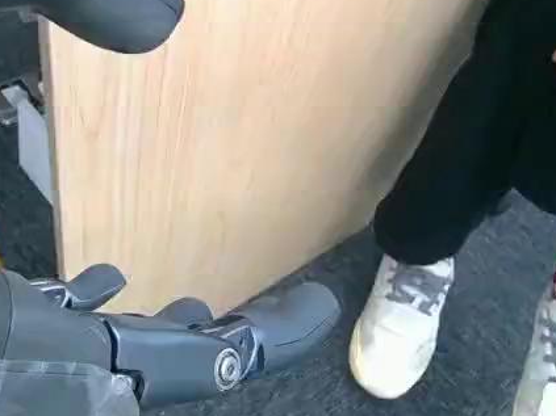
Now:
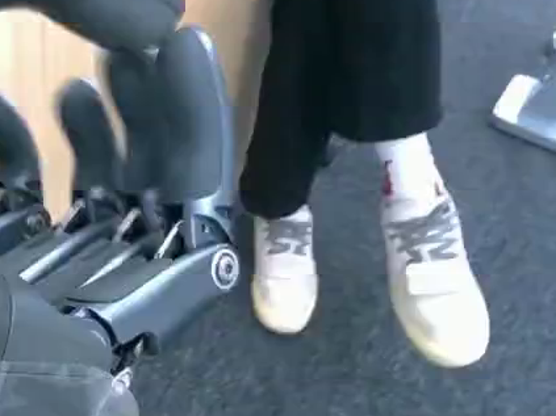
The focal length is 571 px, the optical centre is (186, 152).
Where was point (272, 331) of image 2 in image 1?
[360, 386]
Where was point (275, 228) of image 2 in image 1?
[403, 273]
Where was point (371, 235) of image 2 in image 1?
[523, 317]
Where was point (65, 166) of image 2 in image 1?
[155, 144]
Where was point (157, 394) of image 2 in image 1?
[207, 403]
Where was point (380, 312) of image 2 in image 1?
[501, 415]
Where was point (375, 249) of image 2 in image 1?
[521, 337]
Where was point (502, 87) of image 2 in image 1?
out of view
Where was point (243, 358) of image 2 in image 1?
[315, 403]
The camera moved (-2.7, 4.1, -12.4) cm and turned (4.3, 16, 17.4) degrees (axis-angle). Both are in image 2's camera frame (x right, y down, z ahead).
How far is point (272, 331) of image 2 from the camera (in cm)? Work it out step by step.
In image 1: (360, 386)
Lens distortion: small
Without the rotation = (360, 386) rotated by (-4.3, -16, -17.4) degrees = (266, 383)
Shift in y = 383 - 331 = 52 px
Pixels from centre = 383 - 152 = 231 px
Depth = (focal length * move down - pixels from centre * move ahead) / shift = (571 * 4.1 - 231 * (-12.4)) / 52 = (2341.1 - (-2864.4)) / 52 = 5205.5 / 52 = 100.1 cm
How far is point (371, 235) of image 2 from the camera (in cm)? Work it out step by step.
In image 1: (523, 317)
Lens distortion: small
Without the rotation = (523, 317) rotated by (-4.3, -16, -17.4) degrees = (375, 265)
Shift in y = 265 - 235 = 30 px
Pixels from centre = 265 - 152 = 113 px
Depth = (focal length * move down - pixels from centre * move ahead) / shift = (571 * 4.1 - 113 * (-12.4)) / 30 = (2341.1 - (-1401.2)) / 30 = 3742.3 / 30 = 124.7 cm
